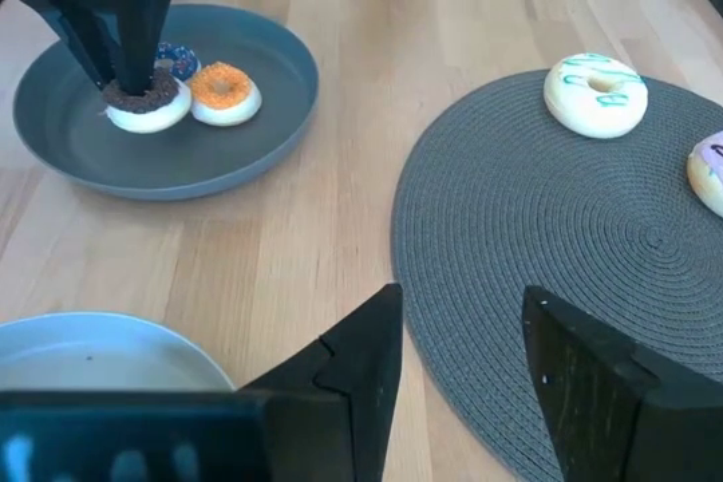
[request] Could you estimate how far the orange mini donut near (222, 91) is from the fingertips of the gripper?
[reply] Approx. 28.7 cm
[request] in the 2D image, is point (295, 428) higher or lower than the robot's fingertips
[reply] Lower
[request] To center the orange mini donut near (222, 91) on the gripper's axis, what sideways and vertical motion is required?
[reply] Left: 15.9 cm / up: 4.9 cm
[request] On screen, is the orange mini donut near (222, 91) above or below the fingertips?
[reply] Above
